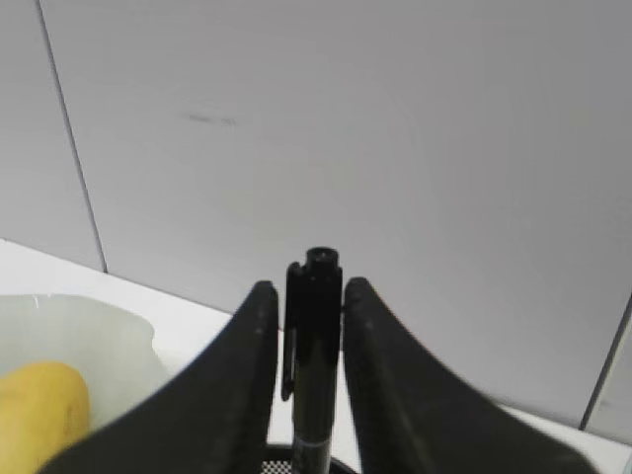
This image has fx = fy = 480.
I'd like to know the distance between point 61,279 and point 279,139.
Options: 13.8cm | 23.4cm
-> 23.4cm
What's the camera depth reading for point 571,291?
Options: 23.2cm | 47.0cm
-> 23.2cm
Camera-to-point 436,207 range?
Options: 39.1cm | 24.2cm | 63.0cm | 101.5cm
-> 24.2cm
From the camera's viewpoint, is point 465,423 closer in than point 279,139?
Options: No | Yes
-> Yes
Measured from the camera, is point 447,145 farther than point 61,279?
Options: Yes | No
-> No
